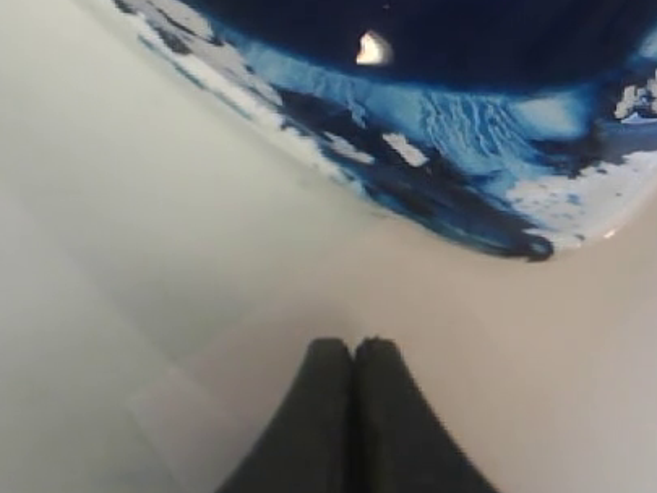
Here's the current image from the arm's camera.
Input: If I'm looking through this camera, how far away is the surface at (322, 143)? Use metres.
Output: 0.123 m
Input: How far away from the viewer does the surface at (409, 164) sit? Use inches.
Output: 5.5 in
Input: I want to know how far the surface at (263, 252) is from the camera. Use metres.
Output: 0.136 m
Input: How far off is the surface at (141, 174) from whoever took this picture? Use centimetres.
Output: 13.4 cm
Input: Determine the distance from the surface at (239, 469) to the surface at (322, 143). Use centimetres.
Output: 5.6 cm
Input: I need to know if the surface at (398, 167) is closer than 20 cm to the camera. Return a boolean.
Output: true
